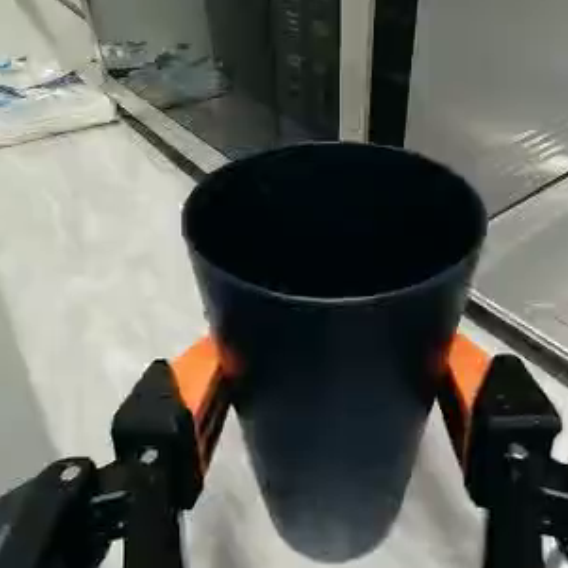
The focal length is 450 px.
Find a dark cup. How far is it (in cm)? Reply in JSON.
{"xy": [333, 250], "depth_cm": 18.5}
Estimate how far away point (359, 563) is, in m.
0.208
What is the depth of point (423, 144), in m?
0.262
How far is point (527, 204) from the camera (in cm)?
40.7
